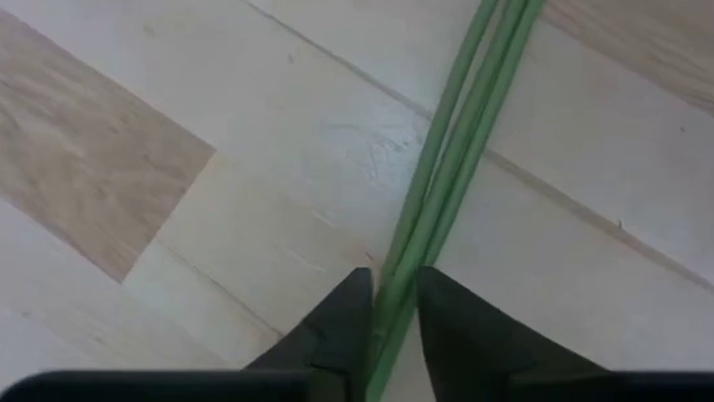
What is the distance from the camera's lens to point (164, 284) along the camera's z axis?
0.387 feet

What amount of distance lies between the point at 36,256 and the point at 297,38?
9.9 centimetres

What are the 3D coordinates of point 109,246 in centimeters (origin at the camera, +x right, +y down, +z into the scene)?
(-7.0, 1.3, 12.0)

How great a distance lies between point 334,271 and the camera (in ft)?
0.39

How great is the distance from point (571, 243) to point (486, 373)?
69 mm

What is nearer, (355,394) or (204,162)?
(355,394)

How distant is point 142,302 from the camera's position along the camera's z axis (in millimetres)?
117

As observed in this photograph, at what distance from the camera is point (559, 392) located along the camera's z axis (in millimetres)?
46

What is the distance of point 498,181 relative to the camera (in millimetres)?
122

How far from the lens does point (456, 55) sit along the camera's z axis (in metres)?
0.13

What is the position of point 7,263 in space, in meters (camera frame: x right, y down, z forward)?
(-0.100, 0.018, 0.120)

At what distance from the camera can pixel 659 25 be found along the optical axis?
130 millimetres

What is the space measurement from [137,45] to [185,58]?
1.6cm

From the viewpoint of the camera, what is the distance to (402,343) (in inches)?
4.51

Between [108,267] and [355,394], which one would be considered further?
[108,267]

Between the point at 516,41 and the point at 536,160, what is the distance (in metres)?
0.04
